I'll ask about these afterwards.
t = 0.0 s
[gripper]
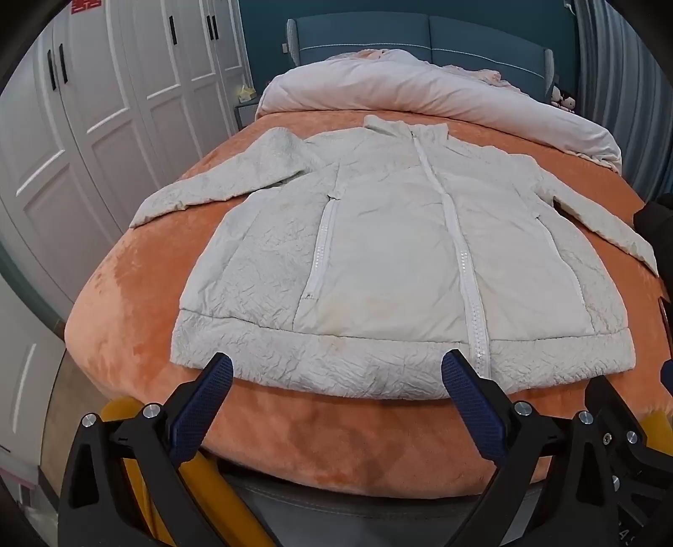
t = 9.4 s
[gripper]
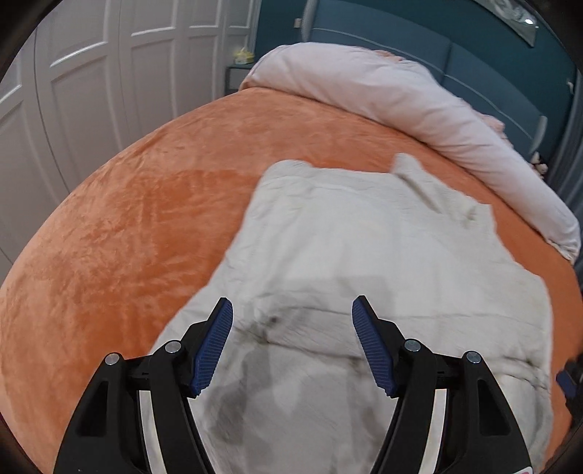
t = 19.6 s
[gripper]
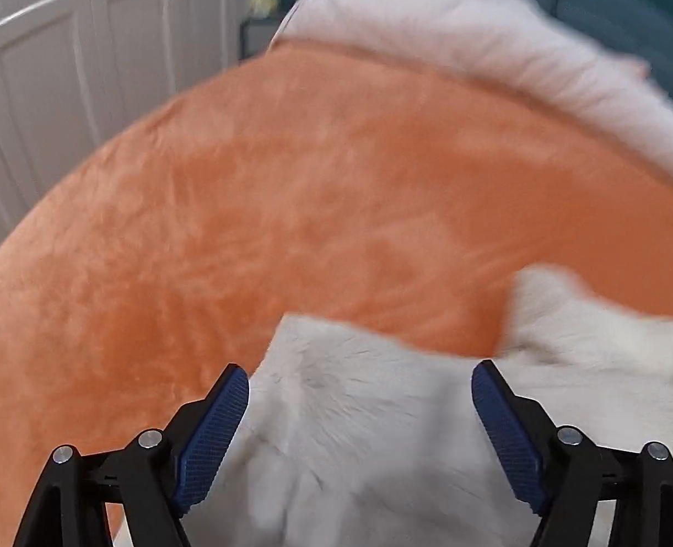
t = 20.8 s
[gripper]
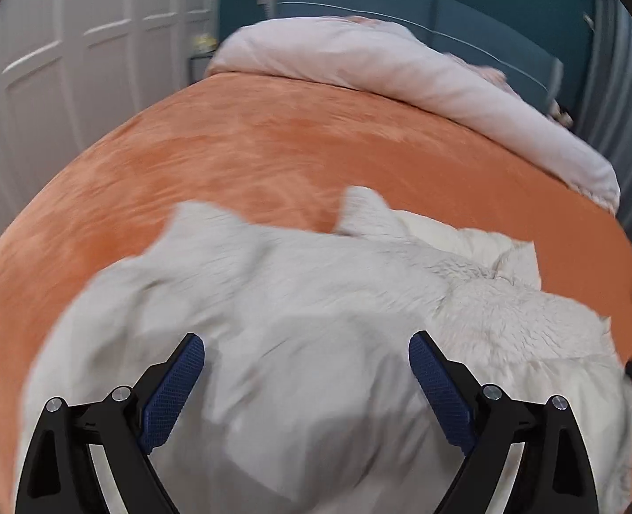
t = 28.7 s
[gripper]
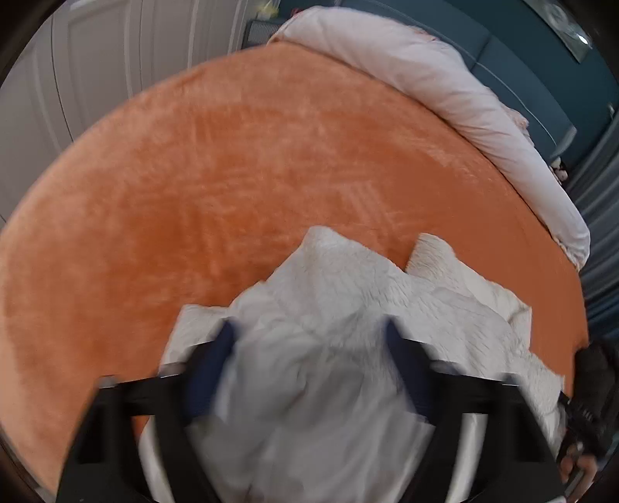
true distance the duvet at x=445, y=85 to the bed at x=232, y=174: 28in.
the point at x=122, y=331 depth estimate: 5in.
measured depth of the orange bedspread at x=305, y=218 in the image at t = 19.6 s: 11in.
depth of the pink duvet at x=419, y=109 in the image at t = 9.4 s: 20in.
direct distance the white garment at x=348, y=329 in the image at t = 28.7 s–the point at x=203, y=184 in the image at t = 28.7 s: 8in.
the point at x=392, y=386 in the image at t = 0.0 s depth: 7in.
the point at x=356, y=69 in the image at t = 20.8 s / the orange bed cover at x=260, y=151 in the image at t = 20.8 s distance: 21in.
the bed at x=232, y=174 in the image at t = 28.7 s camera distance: 9in.
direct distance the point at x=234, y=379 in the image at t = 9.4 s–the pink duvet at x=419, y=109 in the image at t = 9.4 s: 29in.
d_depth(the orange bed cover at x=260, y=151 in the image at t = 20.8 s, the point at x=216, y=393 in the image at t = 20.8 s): 11in.
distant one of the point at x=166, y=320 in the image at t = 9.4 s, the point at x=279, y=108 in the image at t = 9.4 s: The point at x=279, y=108 in the image at t = 9.4 s.
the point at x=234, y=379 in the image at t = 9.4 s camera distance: 5in.
